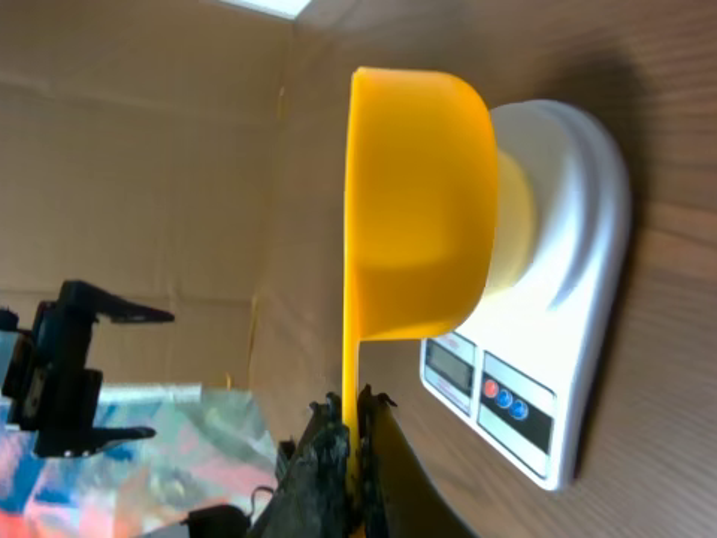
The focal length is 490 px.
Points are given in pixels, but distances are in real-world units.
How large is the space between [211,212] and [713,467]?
0.941 meters

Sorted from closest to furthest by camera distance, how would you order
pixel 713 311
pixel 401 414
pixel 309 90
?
pixel 713 311 → pixel 401 414 → pixel 309 90

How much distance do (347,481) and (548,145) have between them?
0.245 m

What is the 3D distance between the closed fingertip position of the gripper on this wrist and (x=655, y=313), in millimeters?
215

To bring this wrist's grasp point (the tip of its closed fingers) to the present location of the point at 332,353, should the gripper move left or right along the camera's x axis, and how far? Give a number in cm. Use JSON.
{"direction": "left", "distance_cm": 3.1}

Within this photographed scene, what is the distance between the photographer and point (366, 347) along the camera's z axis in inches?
21.58

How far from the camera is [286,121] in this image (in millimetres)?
964

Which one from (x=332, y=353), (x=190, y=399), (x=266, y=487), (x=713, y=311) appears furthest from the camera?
(x=266, y=487)

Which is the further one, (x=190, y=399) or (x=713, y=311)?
(x=190, y=399)

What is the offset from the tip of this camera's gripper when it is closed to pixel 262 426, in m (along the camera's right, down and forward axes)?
(-0.231, 0.349, 1.076)

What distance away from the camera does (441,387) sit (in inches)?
15.08

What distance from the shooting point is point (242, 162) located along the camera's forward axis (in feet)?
3.308

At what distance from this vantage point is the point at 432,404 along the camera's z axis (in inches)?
16.54

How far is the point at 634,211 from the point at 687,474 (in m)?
0.129

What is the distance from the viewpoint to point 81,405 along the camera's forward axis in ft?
1.286

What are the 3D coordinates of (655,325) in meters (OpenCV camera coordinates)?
(0.147, 0.028, 0.246)

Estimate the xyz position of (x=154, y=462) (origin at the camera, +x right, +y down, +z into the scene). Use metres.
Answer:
(-0.470, 0.445, 1.091)

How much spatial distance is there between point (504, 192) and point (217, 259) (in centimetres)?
86.6

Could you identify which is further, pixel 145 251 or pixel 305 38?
pixel 145 251

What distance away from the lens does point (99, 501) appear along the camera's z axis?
3.481 ft

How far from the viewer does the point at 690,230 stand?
23.4 cm

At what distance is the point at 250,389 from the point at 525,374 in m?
0.899

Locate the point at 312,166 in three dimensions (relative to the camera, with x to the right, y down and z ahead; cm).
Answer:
(-7.5, -16.6, 78.3)

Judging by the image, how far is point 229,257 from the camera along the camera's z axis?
104.5 cm

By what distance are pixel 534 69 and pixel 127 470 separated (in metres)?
1.142

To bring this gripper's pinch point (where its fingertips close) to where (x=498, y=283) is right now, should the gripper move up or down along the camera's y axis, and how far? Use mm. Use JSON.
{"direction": "up", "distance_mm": 26}

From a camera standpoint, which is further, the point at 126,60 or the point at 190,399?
the point at 190,399
